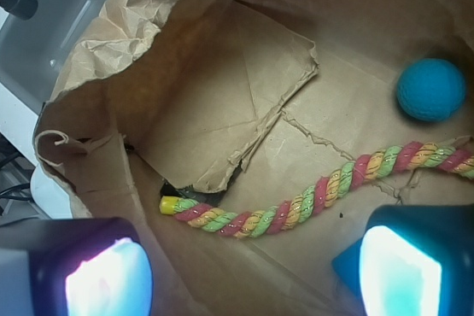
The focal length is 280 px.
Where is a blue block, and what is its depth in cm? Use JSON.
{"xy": [345, 266], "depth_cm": 17.5}
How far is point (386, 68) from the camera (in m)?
0.200
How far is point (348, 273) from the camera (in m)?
0.174
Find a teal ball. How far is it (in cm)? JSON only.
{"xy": [430, 89], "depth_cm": 16.3}
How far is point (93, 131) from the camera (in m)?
0.151
